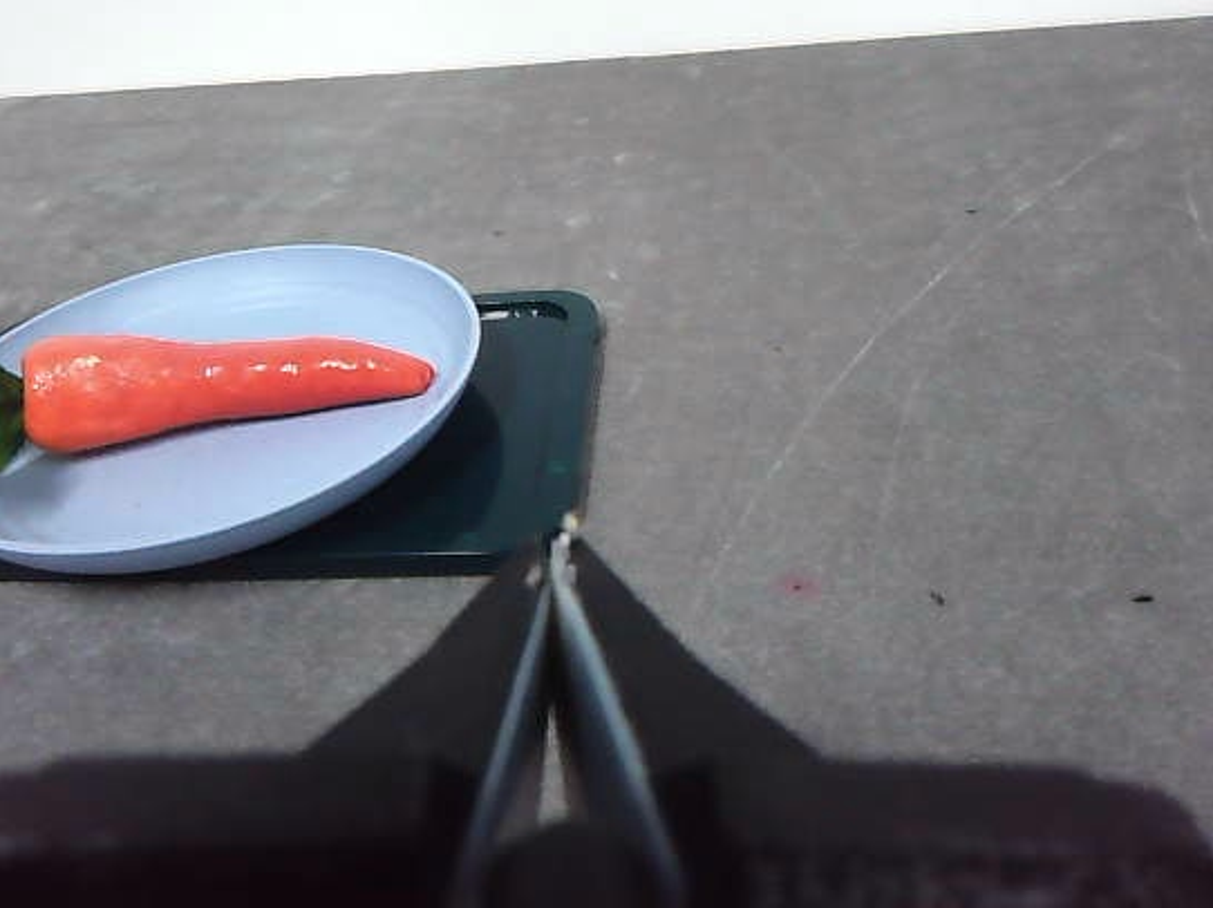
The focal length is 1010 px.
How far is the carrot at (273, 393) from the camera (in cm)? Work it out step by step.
Real size ≈ 12.7 cm
Opposite edges: (25, 393), (415, 393)
Apparent size = 415 - 25 = 390 px
Distance from the camera = focal length × real size / apparent size = 1010 × 12.7 / 390 = 32.9 cm
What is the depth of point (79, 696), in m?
0.275
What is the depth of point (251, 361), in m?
0.350
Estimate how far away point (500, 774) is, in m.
0.084
